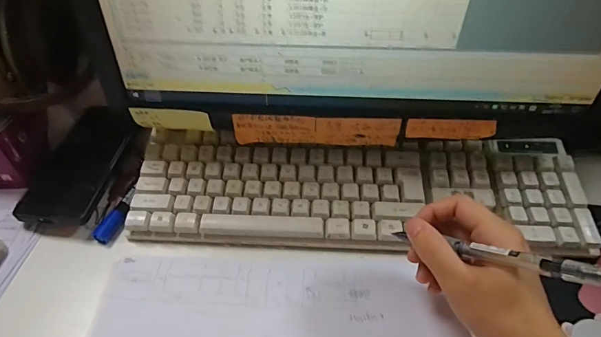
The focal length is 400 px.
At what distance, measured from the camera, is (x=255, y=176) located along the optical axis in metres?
0.393

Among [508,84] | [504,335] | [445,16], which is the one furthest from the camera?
[508,84]

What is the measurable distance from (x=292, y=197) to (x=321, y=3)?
0.174 metres

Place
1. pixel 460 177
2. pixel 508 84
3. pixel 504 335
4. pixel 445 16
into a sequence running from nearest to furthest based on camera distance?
1. pixel 504 335
2. pixel 445 16
3. pixel 508 84
4. pixel 460 177

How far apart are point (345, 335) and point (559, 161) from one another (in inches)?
10.55

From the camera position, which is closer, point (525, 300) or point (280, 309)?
point (525, 300)

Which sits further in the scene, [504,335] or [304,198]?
[304,198]

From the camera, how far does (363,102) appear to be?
1.162ft

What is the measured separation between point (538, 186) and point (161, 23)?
36.8 cm

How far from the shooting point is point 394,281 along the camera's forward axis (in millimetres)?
341

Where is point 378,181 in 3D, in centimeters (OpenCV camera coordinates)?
(7.6, 1.3, 39.0)

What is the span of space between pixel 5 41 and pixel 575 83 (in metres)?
0.549

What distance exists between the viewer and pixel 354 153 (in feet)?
1.336

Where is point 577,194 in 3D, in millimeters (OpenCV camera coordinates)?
(256, 25, 375)

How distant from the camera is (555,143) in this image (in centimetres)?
40.9

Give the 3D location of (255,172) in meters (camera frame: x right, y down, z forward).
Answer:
(-0.045, 0.005, 0.395)

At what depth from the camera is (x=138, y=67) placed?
34.7 centimetres

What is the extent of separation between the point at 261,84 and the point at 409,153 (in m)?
0.165

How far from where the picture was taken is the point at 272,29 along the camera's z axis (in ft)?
1.039

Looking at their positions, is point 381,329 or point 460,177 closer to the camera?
point 381,329

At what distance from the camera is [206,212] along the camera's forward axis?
0.373 metres

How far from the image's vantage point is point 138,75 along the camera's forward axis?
0.353 meters

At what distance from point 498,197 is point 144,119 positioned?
1.135 feet
